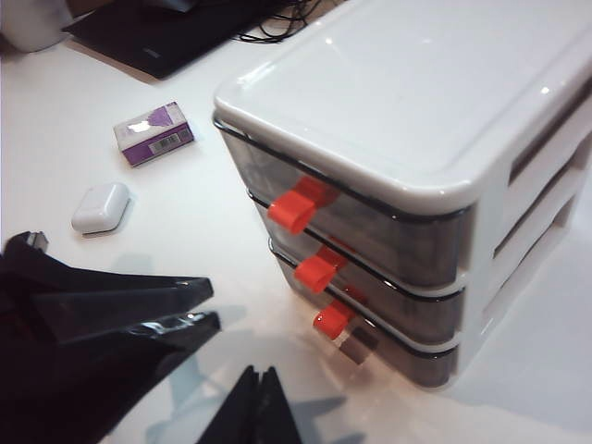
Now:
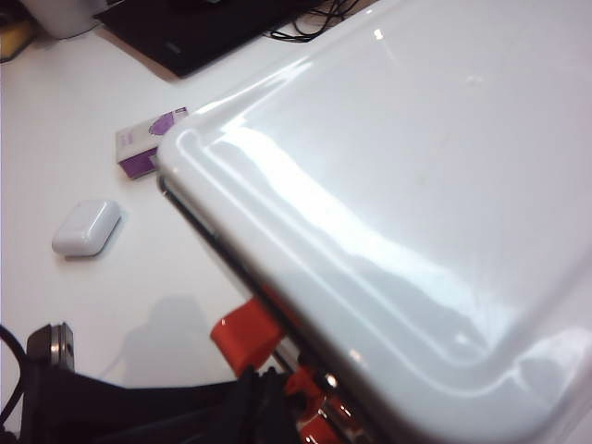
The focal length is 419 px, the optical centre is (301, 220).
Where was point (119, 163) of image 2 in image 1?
[122, 152]
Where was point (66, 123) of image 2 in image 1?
[55, 126]
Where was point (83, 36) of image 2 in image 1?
[52, 49]
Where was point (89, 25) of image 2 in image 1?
[57, 38]
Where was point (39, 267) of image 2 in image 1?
[60, 245]
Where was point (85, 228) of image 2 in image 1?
[101, 206]
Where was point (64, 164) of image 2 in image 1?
[62, 160]
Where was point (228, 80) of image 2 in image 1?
[206, 79]
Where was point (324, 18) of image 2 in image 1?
[287, 22]
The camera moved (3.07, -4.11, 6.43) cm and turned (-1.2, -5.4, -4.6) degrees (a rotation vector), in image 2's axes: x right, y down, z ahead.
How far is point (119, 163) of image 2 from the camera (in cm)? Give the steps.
Same point in image 1: (122, 152)
Lens distortion: small
Corrected for the turn = (122, 152) rotated by (1.2, 5.4, 4.6) degrees = (172, 133)
Shift in x = 172 − 119 = 53 px
Pixels from centre = 172 − 301 = -129 px
Depth = (focal length × move right − pixels from centre × move ahead) ÷ shift = (419 × 3.07 − (-129) × 6.43) ÷ 53 = (1286.33 − (-829.47)) ÷ 53 = 2115.8 ÷ 53 = 39.9 cm
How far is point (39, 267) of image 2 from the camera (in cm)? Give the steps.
Same point in image 1: (60, 245)
Lens distortion: small
Corrected for the turn = (60, 245) rotated by (1.2, 5.4, 4.6) degrees = (109, 218)
Shift in x = 109 − 39 = 70 px
Pixels from centre = 109 − 301 = -192 px
Depth = (focal length × move right − pixels from centre × move ahead) ÷ shift = (419 × 3.07 − (-192) × 6.43) ÷ 70 = (1286.33 − (-1234.56)) ÷ 70 = 2520.89 ÷ 70 = 36.0 cm
